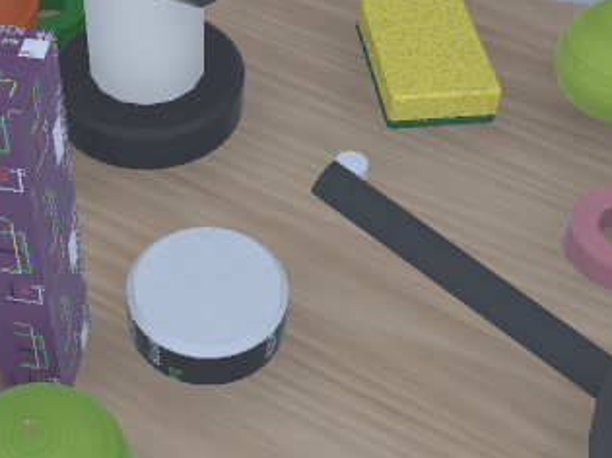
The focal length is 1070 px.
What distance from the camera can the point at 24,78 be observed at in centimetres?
40.1

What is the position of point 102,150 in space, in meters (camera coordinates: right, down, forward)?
(-0.125, -0.048, 0.644)

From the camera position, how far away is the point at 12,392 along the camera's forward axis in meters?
0.470

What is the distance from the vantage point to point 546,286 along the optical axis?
2.048 feet

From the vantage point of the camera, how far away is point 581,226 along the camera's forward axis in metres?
0.629

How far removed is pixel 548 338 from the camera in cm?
54.2

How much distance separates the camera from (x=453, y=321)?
603mm

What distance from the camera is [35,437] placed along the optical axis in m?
0.449

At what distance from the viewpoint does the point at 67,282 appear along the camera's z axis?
19.94 inches

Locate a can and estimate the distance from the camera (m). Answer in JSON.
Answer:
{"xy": [206, 305], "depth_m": 0.553}
